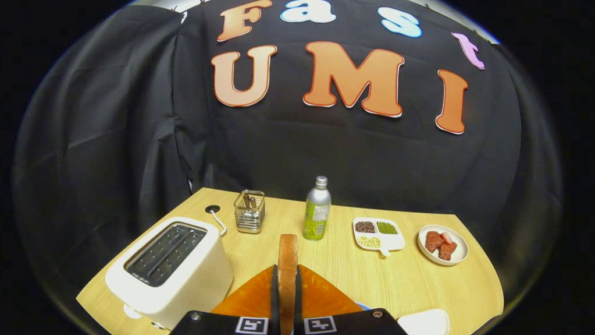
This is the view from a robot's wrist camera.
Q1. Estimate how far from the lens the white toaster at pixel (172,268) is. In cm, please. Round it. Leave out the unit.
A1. 17

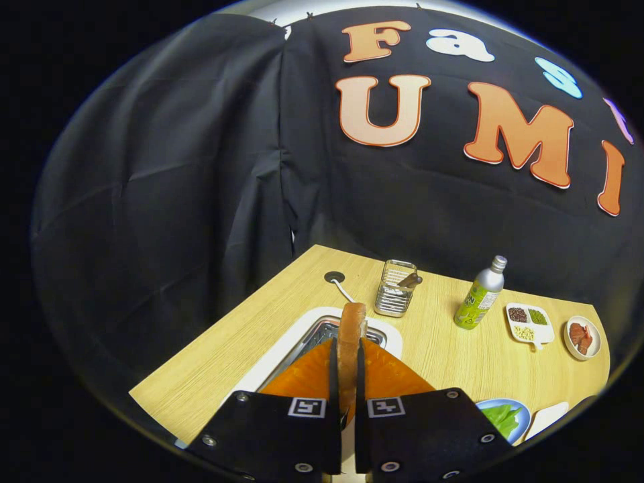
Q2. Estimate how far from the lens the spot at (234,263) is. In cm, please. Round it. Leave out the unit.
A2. 82

